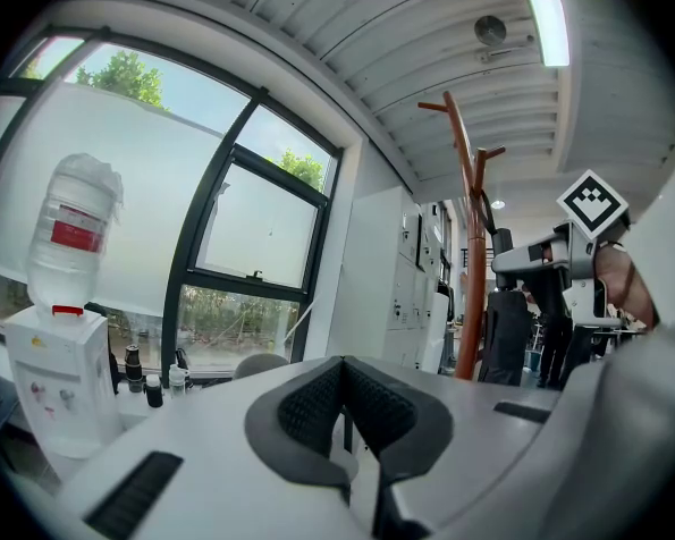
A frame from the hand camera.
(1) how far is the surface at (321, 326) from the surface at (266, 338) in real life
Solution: Somewhere around 42.4 centimetres.
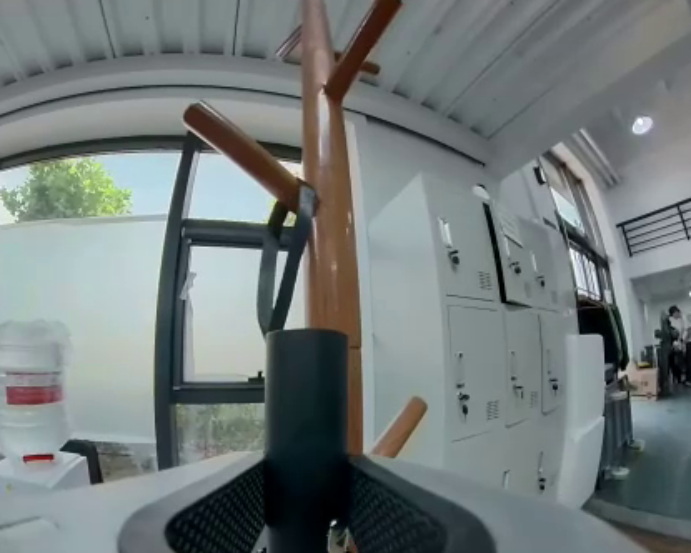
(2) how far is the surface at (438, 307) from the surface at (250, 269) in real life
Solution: Somewhere around 94.2 centimetres.
